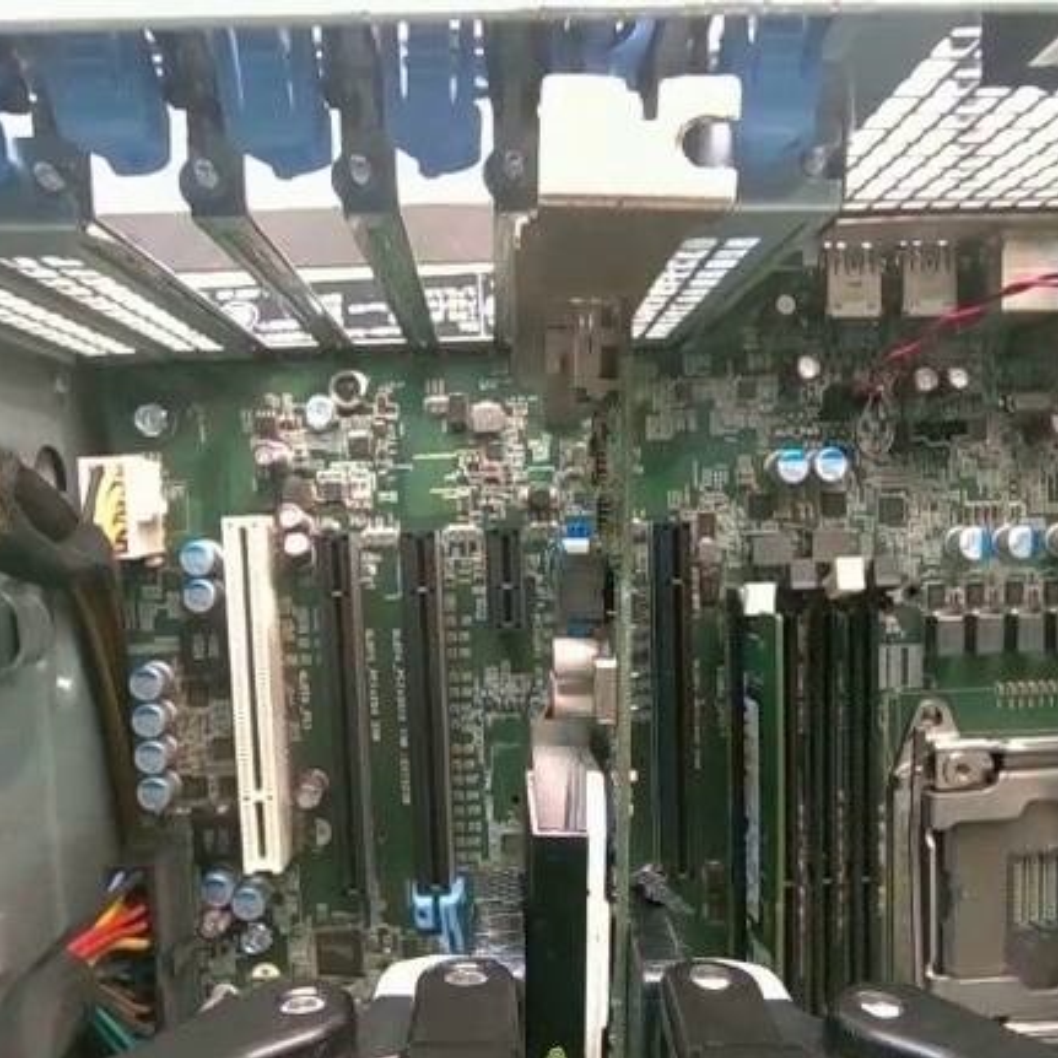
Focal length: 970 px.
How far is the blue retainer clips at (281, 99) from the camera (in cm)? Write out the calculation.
Actual size ≈ 1.1 cm
Edges: (227, 111), (320, 91)
Apparent size = √((320 - 227)² + (111 - 91)²) = 95 px
Distance = focal length · actual size / apparent size = 970 · 1.1 / 95 = 11.2 cm
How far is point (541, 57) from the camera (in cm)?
11.9
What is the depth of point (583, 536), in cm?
24.0
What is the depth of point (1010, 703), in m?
0.248
